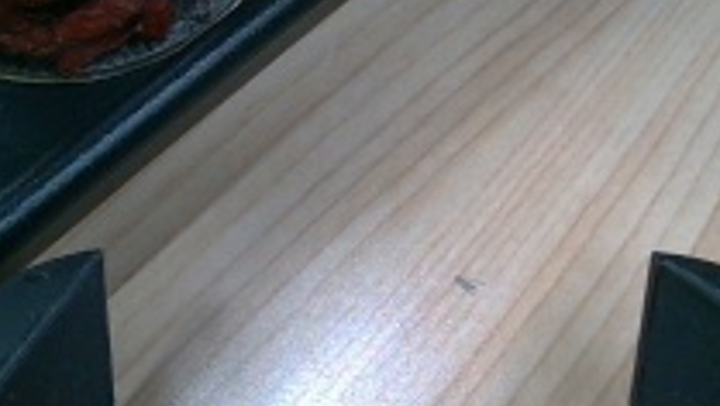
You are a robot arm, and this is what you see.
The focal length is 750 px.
In camera coordinates, the surface at x=118, y=101 has a depth of 113 mm.
Of the surface at x=618, y=115 and the surface at x=490, y=356, the more distant from the viewpoint is the surface at x=618, y=115.
Seen from the camera, the surface at x=49, y=125 lies at a depth of 118 mm.
In camera coordinates, the surface at x=415, y=94 has a depth of 137 mm.
In this image, the depth of the surface at x=208, y=1 is roughly 122 mm.
